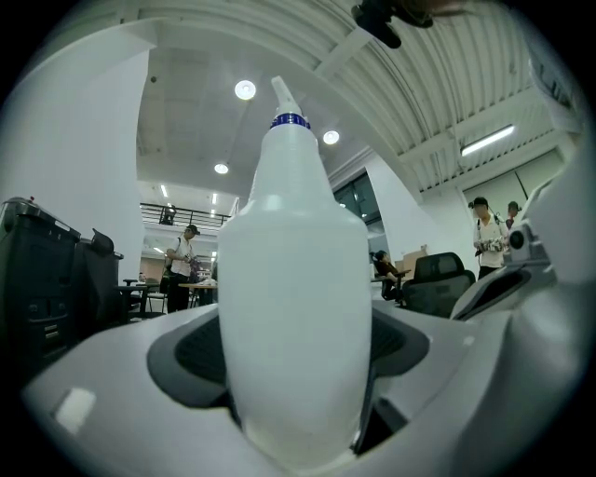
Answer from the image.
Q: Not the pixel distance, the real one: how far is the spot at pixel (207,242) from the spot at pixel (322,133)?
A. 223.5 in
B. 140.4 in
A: A
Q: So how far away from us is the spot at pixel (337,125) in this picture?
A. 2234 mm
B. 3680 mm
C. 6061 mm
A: B
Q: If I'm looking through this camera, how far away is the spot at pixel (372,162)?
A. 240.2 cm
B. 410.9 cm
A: B
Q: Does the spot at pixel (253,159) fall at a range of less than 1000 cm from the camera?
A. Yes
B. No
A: A
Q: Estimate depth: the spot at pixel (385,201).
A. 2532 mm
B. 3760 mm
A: B
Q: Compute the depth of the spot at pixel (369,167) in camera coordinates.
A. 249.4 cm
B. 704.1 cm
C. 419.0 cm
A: C
